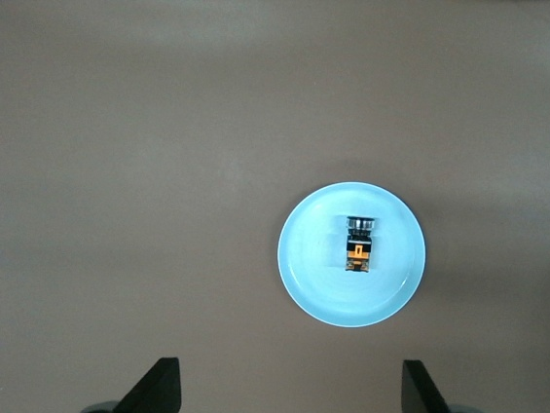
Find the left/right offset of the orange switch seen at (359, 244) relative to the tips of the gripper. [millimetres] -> For the orange switch seen at (359, 244): 64 mm to the right.
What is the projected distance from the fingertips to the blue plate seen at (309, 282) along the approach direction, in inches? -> Estimated 13.0 in.
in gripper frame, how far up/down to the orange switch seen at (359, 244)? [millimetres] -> In the gripper's frame, the vertical correction needed to align with the orange switch seen at (359, 244) is 28 mm up.
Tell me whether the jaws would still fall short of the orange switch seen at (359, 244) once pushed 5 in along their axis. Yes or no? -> Yes.
